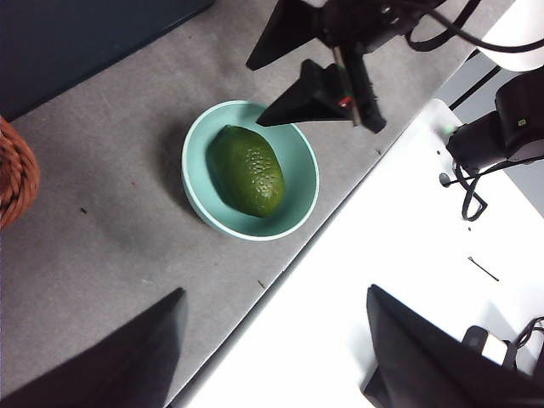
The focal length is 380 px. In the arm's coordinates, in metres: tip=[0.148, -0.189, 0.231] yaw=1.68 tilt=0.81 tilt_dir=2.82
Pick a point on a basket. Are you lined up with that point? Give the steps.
Basket: pixel (19, 172)
Going straight down, the gripper lands at: (172, 329)
Offset right in the picture ≈ -0.109 m
Offset up in the picture ≈ 0.086 m
Picture right, in the arm's axes = (cos(yaw), sin(yaw)) = (cos(1.68), sin(1.68)) = (-0.109, 0.994)
Picture up, in the arm's axes = (-sin(yaw), cos(yaw)) = (-0.994, -0.109)
Move = offset right × picture right + offset up × picture up = -0.109 × (-0.109, 0.994) + 0.086 × (-0.994, -0.109) = (-0.074, -0.118) m
New position = tip + move = (0.148, -0.189) + (-0.074, -0.118) = (0.074, -0.307) m
Distance to move = √((-0.074)² + (-0.118)²) = 0.139 m
Lined up (within 0.02 m)? 0.139 ≥ 0.02, so no
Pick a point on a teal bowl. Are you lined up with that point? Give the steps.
Teal bowl: pixel (291, 148)
Going straight down, the gripper lands at: (172, 329)
Offset right in the picture ≈ 0.088 m
Offset up in the picture ≈ 0.160 m
Picture right, in the arm's axes = (cos(yaw), sin(yaw)) = (cos(1.68), sin(1.68)) = (-0.109, 0.994)
Picture up, in the arm's axes = (-sin(yaw), cos(yaw)) = (-0.994, -0.109)
Move = offset right × picture right + offset up × picture up = 0.088 × (-0.109, 0.994) + 0.160 × (-0.994, -0.109) = (-0.169, 0.070) m
New position = tip + move = (0.148, -0.189) + (-0.169, 0.070) = (-0.021, -0.119) m
Distance to move = √((-0.169)² + 0.070²) = 0.183 m
Lined up (within 0.02 m)? 0.183 ≥ 0.02, so no
